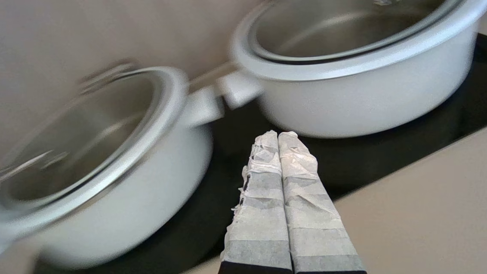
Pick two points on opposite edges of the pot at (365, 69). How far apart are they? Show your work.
True size ~ 30.1 cm
Edge pixels: (239, 69), (469, 69)
Apparent size = 469 - 239 = 230 px
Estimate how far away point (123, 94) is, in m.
0.502
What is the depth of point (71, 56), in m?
0.522
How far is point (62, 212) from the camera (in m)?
0.298
